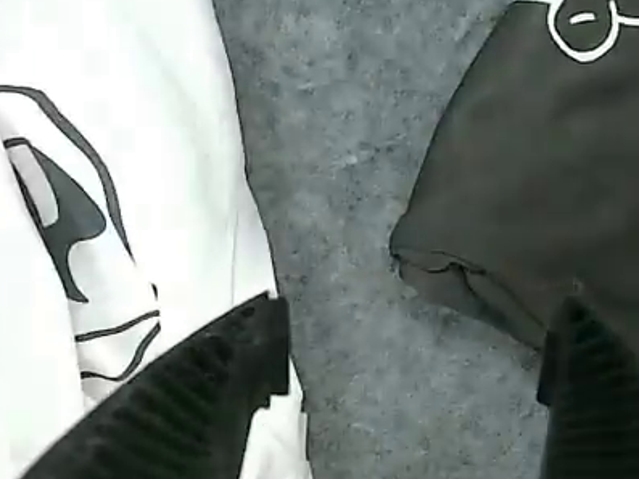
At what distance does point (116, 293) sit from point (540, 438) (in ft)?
0.598

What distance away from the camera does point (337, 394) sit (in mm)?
290

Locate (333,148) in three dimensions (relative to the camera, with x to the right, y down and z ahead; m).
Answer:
(0.005, -0.033, 0.266)

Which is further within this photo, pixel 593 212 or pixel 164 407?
pixel 593 212

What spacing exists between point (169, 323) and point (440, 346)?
4.18 inches

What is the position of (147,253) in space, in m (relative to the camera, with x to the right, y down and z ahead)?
(-0.060, 0.005, 0.256)

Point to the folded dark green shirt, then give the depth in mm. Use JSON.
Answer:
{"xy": [631, 166], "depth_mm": 265}

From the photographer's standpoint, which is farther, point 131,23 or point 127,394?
point 131,23

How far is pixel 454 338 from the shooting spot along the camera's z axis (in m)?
0.291

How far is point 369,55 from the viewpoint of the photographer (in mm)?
261

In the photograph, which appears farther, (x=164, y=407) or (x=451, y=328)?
(x=451, y=328)

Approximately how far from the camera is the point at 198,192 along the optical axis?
0.253 metres

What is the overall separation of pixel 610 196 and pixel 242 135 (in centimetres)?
13.6

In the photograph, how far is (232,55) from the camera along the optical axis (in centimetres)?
25.5

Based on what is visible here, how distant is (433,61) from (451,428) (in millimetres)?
148

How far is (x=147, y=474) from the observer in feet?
0.297

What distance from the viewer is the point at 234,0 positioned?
9.88 inches

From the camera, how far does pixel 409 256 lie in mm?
248
